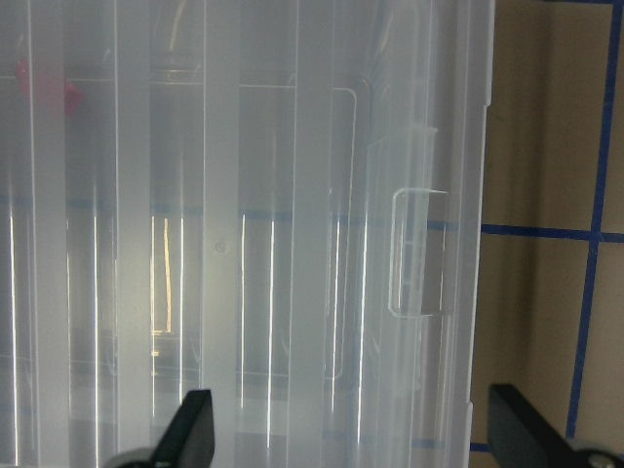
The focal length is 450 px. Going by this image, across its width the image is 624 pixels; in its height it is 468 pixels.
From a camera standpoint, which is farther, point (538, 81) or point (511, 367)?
point (511, 367)

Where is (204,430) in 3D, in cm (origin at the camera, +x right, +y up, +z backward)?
(-3.3, -5.8, -13.4)

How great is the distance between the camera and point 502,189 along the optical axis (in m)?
0.468

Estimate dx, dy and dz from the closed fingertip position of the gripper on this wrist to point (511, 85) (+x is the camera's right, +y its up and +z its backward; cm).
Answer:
(18.8, 20.8, -29.8)

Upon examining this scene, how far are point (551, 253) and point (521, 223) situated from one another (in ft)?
0.148

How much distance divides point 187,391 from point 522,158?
0.386 m

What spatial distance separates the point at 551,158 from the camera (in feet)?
1.518

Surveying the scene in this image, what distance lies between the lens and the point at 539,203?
46.8 cm

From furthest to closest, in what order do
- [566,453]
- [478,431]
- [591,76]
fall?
[478,431]
[591,76]
[566,453]

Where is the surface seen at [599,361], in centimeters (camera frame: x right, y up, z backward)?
(30.3, -13.5, -48.0)

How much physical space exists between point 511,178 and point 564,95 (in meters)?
0.098

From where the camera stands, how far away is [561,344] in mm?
480

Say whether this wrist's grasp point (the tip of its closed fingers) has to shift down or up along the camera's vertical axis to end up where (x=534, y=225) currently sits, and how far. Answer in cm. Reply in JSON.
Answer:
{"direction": "up", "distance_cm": 6.6}

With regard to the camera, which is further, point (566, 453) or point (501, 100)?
point (501, 100)

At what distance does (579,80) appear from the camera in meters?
0.454

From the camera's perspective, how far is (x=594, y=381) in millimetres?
482

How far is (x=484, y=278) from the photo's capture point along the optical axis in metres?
0.478

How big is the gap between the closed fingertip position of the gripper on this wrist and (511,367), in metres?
0.391

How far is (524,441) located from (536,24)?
0.455m

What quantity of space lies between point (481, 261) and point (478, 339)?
0.084 m

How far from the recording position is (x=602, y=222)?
18.36 inches

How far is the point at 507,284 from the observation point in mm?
477

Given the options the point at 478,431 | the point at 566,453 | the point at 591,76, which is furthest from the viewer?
the point at 478,431

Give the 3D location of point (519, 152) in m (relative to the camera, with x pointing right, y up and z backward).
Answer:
(0.210, 0.083, -0.464)

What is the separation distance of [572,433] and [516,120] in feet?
1.121

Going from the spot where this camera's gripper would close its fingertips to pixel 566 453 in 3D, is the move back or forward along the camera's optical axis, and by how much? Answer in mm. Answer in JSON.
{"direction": "back", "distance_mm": 51}
